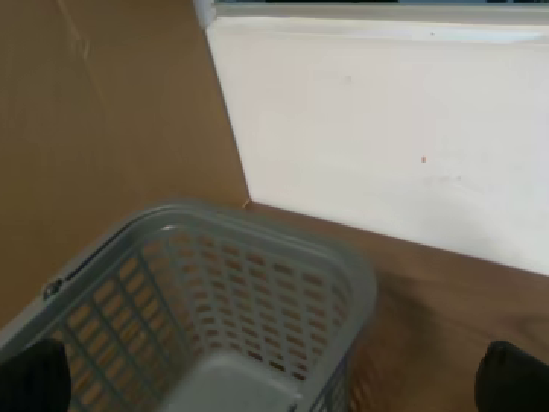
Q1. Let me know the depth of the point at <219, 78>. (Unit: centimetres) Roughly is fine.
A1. 83 centimetres.

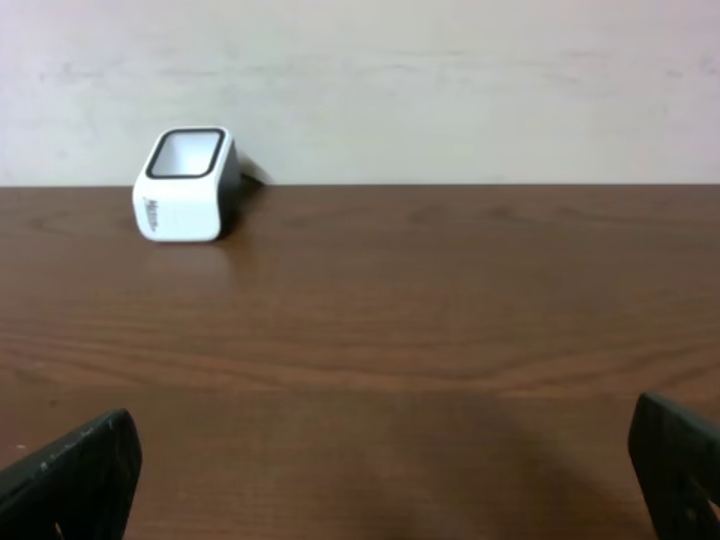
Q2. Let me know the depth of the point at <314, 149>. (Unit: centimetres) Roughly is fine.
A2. 59 centimetres.

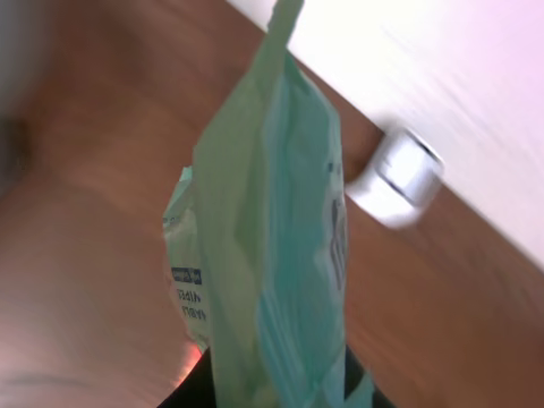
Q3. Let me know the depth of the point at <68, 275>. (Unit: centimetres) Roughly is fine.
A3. 41 centimetres.

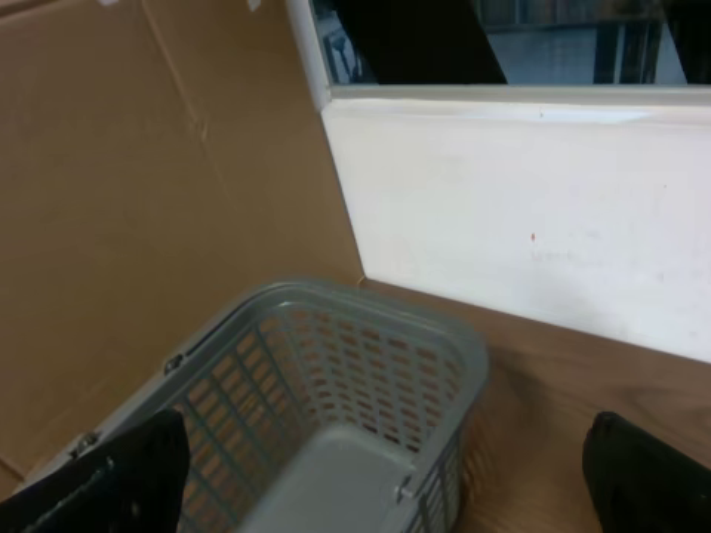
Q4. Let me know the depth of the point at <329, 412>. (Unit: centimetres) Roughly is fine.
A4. 68 centimetres.

